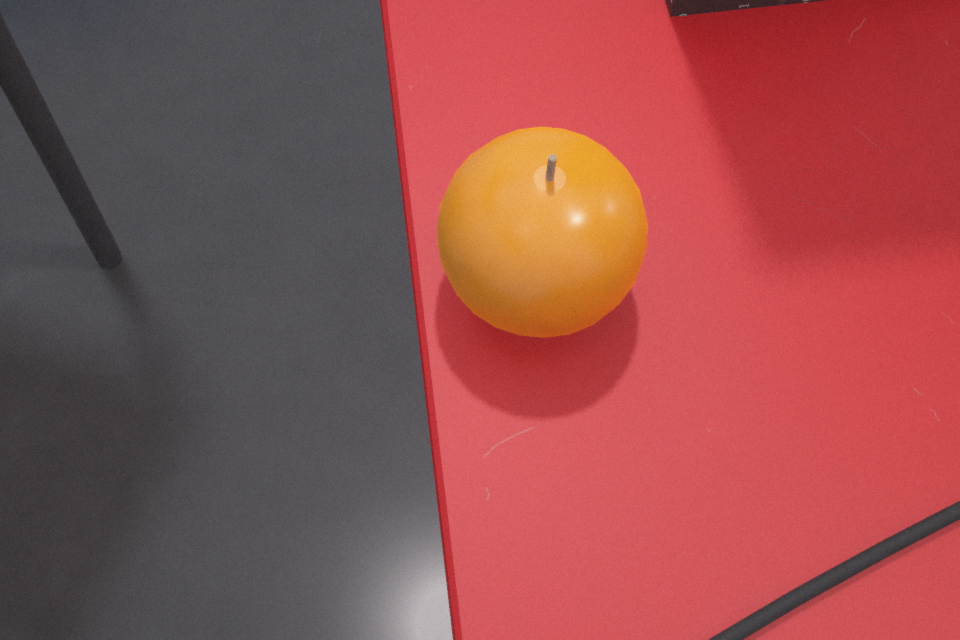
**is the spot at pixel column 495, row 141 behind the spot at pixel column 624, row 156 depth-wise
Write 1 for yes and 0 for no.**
0

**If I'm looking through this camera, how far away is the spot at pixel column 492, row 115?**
Approximately 0.410 meters.

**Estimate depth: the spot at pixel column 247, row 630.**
Approximately 1.080 meters.

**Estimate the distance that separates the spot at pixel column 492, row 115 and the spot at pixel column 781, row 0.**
Approximately 0.125 meters.

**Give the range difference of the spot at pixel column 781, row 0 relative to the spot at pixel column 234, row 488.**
Approximately -0.710 meters.

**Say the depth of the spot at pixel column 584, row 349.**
Approximately 0.368 meters.

